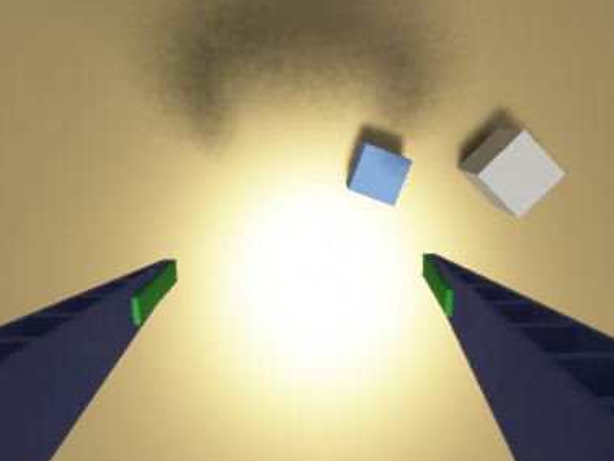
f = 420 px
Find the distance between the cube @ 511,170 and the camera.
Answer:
about 206 mm
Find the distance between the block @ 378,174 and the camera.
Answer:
about 215 mm
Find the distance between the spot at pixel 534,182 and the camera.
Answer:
about 207 mm
